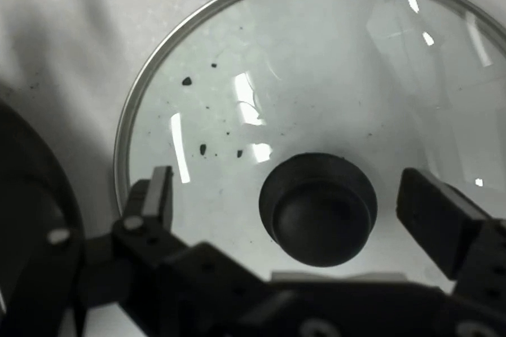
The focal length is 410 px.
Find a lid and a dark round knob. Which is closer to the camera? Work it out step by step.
Lid: pixel (339, 76), depth: about 23.6 cm
Dark round knob: pixel (319, 209), depth: about 19.9 cm
Compare the depths: 19.9 < 23.6
Closer to the camera: dark round knob
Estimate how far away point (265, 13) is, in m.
0.24
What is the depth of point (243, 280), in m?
0.09
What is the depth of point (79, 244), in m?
0.11
